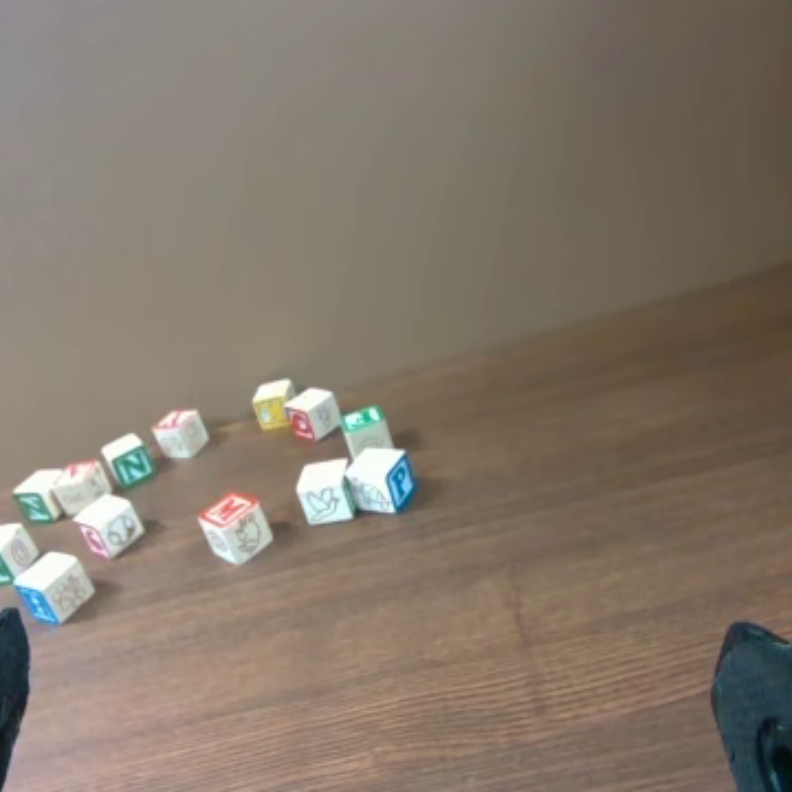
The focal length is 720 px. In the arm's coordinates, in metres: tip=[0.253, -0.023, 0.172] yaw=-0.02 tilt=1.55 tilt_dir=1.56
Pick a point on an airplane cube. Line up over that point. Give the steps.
Airplane cube: pixel (53, 584)
Going straight down, the gripper lands: below the picture
Gap right in the picture ≈ -0.246 m
Gap up in the picture ≈ 0.268 m
Picture right, in the arm's axes = (cos(yaw), sin(yaw)) = (cos(-0.02), sin(-0.02)) = (1.000, -0.020)
Picture up, in the arm's axes = (-sin(yaw), cos(yaw)) = (0.020, 1.000)
Move = gap right * picture right + gap up * picture up = -0.246 * (1.000, -0.020) + 0.268 * (0.020, 1.000) = (-0.241, 0.273) m
Target = tip + move = (0.253, -0.023) + (-0.241, 0.273) = (0.012, 0.250) m
Length of the move = sqrt((-0.241)^2 + 0.273^2) = 0.364 m
Lined up before the move (within 0.02 m)? 0.364 >= 0.02, so no
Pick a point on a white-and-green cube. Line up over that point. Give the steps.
White-and-green cube: pixel (366, 425)
Going straight down, the gripper lands: below the picture
Gap right in the picture ≈ -0.049 m
Gap up in the picture ≈ 0.372 m
Picture right, in the arm's axes = (cos(yaw), sin(yaw)) = (cos(-0.02), sin(-0.02)) = (1.000, -0.020)
Picture up, in the arm's axes = (-sin(yaw), cos(yaw)) = (0.020, 1.000)
Move = gap right * picture right + gap up * picture up = -0.049 * (1.000, -0.020) + 0.372 * (0.020, 1.000) = (-0.042, 0.373) m
Target = tip + move = (0.253, -0.023) + (-0.042, 0.373) = (0.211, 0.350) m
Length of the move = sqrt((-0.042)^2 + 0.373^2) = 0.375 m
Lined up before the move (within 0.02 m)? 0.375 >= 0.02, so no
